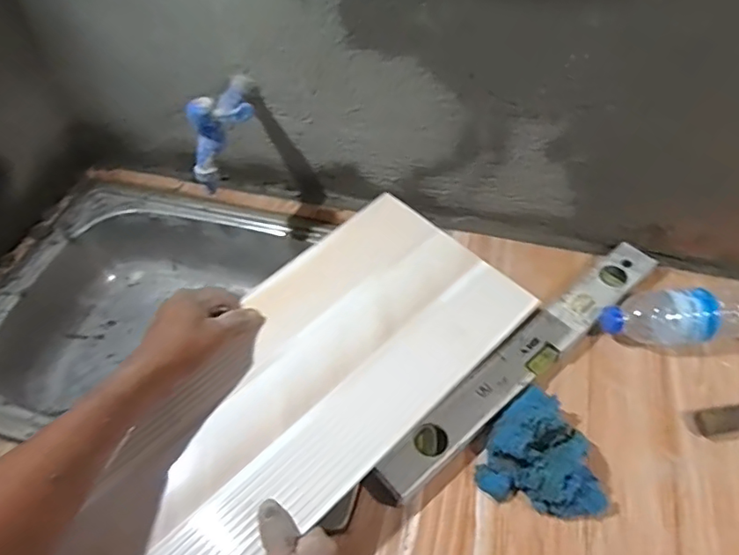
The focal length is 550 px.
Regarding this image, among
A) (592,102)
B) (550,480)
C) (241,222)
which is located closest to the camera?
(550,480)

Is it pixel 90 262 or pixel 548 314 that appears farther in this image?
pixel 90 262

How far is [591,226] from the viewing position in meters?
0.73

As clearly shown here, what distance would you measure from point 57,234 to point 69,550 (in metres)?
0.47

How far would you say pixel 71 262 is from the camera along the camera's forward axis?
0.80 meters

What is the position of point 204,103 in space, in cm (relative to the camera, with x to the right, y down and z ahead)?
(-18.2, -19.1, 60.1)

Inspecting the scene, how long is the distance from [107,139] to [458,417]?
26.68 inches

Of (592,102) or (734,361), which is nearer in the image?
(592,102)

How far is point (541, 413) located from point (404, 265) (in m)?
0.21

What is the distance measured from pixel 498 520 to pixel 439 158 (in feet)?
1.44

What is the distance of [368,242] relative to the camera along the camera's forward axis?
2.127 feet

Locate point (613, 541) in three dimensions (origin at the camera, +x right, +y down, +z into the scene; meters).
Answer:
(0.229, 0.247, 0.512)

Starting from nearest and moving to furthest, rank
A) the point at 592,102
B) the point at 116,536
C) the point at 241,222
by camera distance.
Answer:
the point at 116,536 → the point at 592,102 → the point at 241,222

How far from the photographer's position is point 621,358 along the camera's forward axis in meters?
0.64

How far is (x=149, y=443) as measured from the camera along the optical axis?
514 mm

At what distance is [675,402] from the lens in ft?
1.97

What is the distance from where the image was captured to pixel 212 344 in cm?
52.5

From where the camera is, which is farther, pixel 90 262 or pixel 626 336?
pixel 90 262

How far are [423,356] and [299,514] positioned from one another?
0.622 feet

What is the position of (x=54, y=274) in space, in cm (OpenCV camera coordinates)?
(-45.5, -0.4, 78.8)

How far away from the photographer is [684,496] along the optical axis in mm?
536

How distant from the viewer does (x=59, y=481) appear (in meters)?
0.40

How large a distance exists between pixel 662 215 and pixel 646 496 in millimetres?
349
